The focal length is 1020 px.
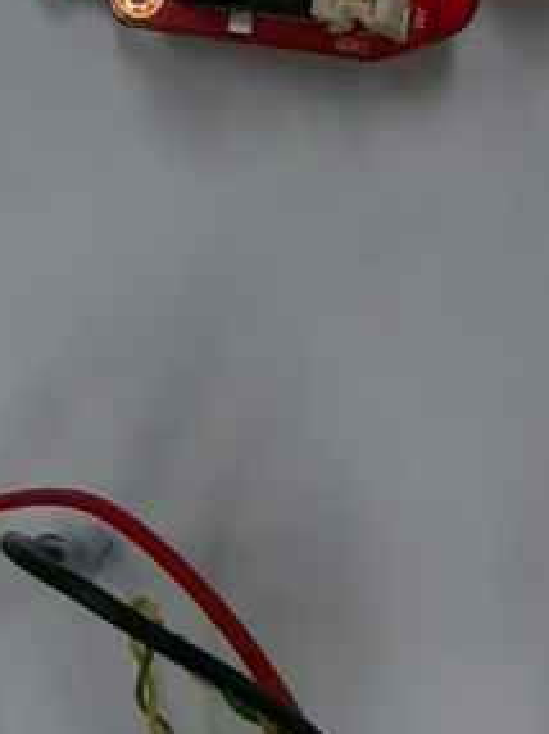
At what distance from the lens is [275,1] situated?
106mm

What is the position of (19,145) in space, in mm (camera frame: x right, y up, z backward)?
(-31, 27, -130)

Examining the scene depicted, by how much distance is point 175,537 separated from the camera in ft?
0.44

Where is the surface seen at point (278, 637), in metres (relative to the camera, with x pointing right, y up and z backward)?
(0.001, -0.036, -0.132)

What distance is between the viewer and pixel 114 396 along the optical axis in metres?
0.13

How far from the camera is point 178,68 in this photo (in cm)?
12.4

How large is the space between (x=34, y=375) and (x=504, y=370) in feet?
0.20

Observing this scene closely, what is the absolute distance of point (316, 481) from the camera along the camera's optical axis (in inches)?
5.03

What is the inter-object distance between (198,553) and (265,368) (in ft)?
0.09

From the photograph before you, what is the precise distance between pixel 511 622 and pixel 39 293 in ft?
0.24

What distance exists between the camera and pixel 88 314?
131 mm

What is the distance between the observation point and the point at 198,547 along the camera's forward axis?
13.2cm

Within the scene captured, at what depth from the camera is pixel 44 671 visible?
0.14 m

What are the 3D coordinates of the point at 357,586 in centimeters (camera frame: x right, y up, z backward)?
(1.1, -2.8, -12.9)

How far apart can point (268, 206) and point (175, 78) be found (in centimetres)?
1.8

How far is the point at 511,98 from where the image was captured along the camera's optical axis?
0.12 meters

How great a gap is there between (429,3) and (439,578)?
0.221 ft
